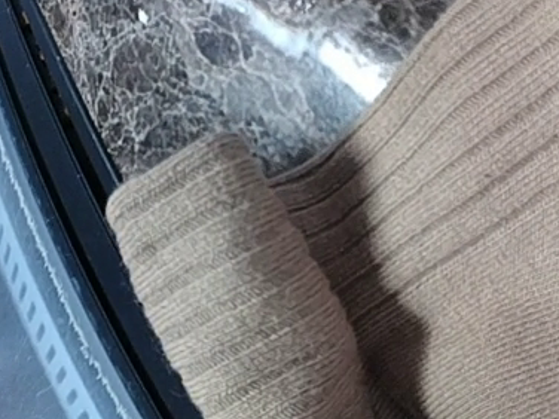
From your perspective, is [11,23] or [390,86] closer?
[390,86]

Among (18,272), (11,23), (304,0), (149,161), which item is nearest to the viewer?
(304,0)

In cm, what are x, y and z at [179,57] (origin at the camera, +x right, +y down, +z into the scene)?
(-2.5, -3.9, 12.4)

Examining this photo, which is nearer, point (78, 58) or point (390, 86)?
point (390, 86)

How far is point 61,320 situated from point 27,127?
8.1 cm

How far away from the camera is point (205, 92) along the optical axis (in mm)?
120

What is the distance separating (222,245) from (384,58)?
45mm

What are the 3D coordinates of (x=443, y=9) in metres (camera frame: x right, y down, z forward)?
(0.028, -0.034, 0.079)

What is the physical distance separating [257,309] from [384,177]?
3.3 cm

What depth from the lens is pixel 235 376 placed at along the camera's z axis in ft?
0.25

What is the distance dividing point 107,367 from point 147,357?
2.7 cm

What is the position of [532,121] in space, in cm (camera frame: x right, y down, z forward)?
(3.9, -1.4, 7.1)

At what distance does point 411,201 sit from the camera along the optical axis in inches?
3.41

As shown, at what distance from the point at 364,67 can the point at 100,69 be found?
94mm

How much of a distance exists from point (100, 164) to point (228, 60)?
66mm

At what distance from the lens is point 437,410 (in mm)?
83

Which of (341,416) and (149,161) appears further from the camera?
(149,161)

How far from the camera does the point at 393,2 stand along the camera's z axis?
0.09m

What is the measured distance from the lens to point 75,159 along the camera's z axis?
169mm

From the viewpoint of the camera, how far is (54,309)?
0.641 feet

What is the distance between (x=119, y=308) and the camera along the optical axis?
16.5 cm

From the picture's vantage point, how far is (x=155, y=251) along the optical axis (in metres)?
0.08

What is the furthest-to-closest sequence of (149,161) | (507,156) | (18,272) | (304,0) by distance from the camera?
(18,272)
(149,161)
(304,0)
(507,156)
